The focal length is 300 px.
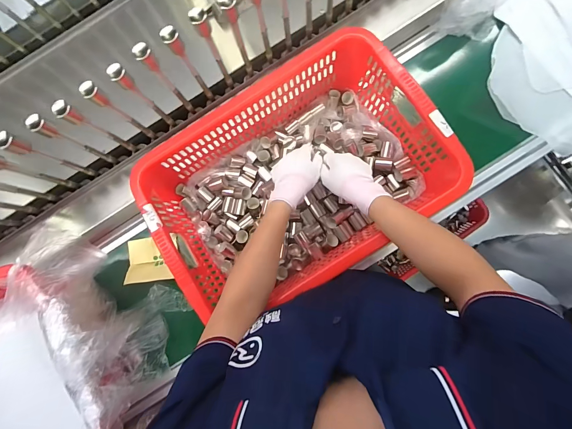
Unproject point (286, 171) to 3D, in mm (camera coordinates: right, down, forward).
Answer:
(0, -80, 560)

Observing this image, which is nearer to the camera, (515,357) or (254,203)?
(515,357)

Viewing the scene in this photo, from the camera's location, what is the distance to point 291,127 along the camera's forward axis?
66.1cm

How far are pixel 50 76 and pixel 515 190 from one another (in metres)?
2.012

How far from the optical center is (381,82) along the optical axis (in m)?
0.569

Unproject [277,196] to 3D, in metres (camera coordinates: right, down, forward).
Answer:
(-0.014, -0.031, 0.519)

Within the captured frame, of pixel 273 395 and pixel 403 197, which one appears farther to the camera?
pixel 403 197

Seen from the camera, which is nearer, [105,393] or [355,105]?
[105,393]

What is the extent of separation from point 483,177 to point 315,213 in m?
0.410

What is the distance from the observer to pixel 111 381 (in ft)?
1.801

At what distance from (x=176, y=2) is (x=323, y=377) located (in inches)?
36.89

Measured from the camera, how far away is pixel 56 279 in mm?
549

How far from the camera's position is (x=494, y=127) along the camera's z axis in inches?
28.77

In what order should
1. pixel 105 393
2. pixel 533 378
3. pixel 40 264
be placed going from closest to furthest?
pixel 533 378 → pixel 105 393 → pixel 40 264

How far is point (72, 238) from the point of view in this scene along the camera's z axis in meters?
0.619

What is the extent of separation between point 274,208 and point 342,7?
500 mm

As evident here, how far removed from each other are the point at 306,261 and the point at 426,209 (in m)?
0.240

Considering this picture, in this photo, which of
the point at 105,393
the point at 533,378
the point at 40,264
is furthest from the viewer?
the point at 40,264

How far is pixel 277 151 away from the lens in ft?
2.185

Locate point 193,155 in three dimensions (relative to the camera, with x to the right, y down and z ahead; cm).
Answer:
(-18.6, -11.9, 60.6)

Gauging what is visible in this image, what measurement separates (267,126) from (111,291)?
646mm

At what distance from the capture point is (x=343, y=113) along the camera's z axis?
2.222 ft

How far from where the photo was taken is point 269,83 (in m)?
0.555
